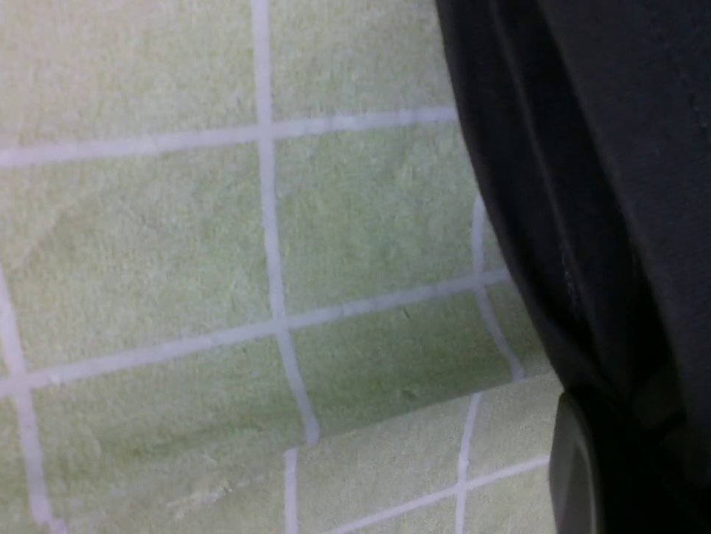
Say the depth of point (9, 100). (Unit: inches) 4 in
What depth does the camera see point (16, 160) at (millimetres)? 107 mm
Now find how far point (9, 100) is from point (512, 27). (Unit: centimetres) 9 cm
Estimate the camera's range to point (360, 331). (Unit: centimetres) 15 cm
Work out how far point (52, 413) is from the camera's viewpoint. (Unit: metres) 0.12 m
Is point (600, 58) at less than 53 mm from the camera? no
